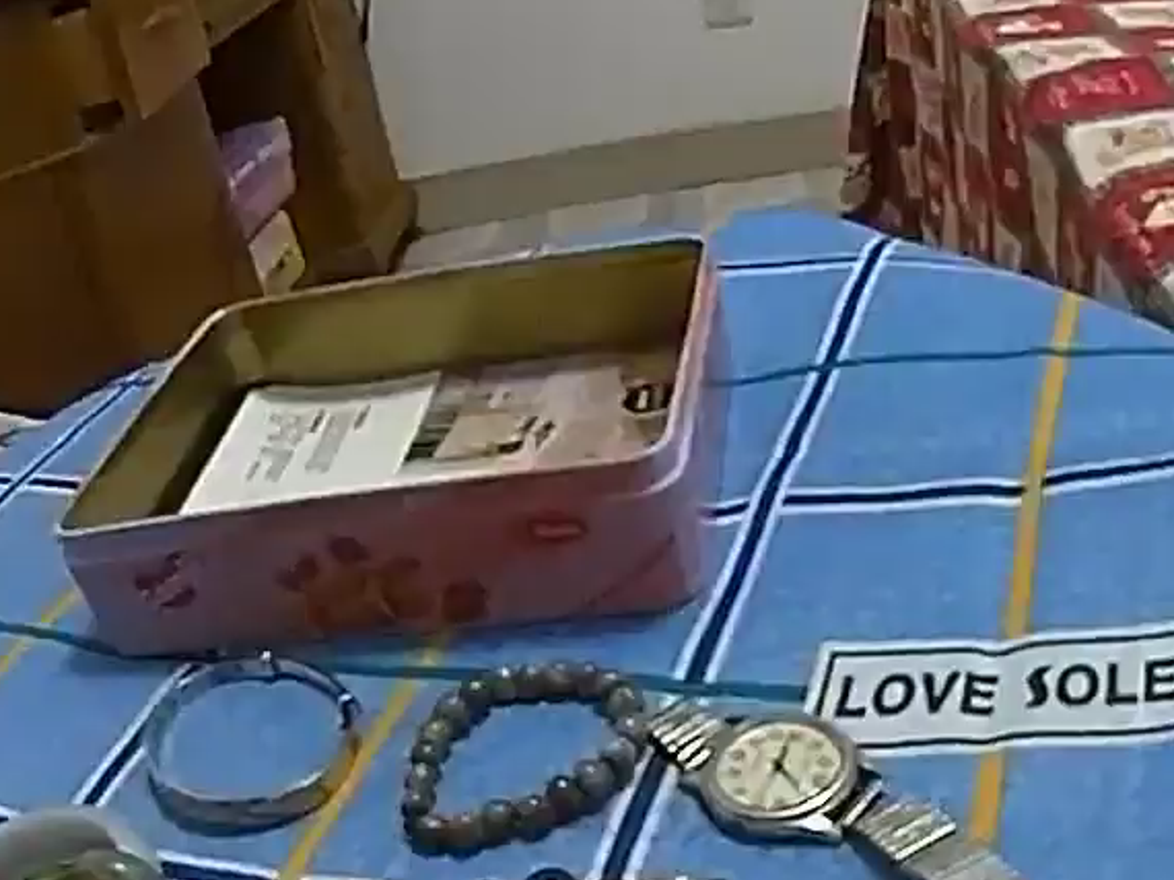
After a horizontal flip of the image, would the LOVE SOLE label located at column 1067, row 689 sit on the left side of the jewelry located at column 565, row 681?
yes
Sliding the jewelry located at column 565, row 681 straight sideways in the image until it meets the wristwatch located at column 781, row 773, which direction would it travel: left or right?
right
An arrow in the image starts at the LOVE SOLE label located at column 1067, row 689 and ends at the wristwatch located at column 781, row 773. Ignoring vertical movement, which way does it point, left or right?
left
